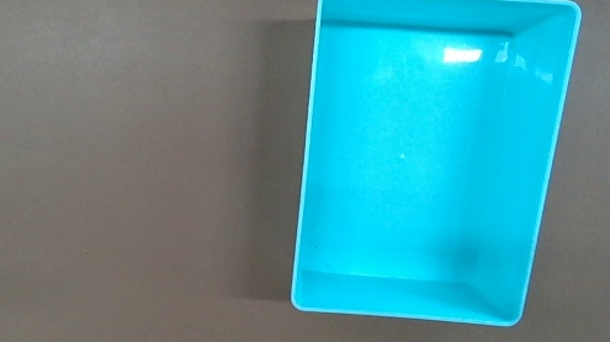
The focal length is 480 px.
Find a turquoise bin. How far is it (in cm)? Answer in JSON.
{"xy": [439, 86], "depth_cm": 54.7}
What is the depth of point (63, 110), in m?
0.570
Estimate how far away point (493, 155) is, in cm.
54.8
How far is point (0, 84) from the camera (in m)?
0.567
